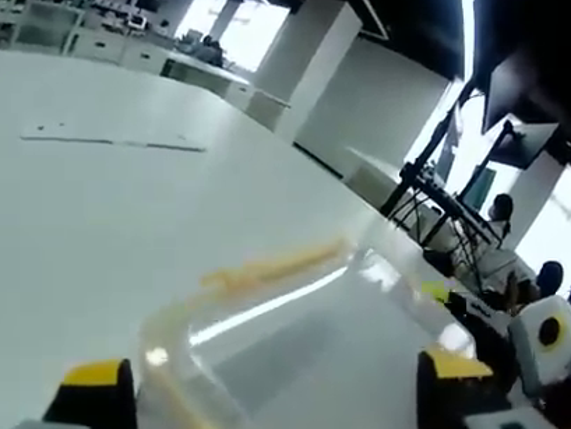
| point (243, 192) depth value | 16 inches |
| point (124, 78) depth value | 25 inches |
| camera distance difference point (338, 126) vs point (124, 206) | 188 inches |
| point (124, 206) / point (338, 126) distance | 202 inches |
